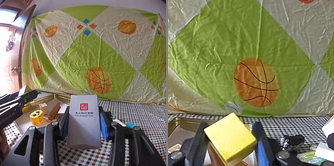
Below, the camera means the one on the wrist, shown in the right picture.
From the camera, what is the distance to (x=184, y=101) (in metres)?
0.47

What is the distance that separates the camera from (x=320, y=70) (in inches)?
21.52

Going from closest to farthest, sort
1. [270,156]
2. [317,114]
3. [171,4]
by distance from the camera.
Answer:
[270,156], [171,4], [317,114]

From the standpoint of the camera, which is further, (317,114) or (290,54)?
(317,114)

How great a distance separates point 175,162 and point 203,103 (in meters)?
0.44

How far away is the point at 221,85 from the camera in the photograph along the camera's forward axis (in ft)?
1.52

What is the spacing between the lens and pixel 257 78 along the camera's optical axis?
487 mm

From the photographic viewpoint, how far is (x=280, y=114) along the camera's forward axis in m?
0.54

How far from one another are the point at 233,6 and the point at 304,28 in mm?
264

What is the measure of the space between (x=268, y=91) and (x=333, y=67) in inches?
12.05

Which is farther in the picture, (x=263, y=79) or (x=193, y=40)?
(x=263, y=79)

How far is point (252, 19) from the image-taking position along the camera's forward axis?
17.93 inches

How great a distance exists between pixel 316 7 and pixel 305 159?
538 millimetres

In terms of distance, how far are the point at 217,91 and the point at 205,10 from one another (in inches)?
10.10

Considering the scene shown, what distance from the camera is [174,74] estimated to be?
43.6cm

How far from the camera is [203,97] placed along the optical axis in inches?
18.67

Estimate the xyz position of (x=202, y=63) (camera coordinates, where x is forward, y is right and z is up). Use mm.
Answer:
(438, -144, 61)

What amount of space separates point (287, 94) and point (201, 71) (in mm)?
301

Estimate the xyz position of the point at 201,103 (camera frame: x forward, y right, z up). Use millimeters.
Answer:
(482, -162, -68)

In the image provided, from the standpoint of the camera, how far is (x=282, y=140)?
30.5 cm

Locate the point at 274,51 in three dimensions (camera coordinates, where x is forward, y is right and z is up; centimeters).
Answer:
(48.8, 7.8, 10.2)

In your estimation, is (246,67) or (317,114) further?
(317,114)

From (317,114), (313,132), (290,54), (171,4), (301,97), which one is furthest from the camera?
(317,114)
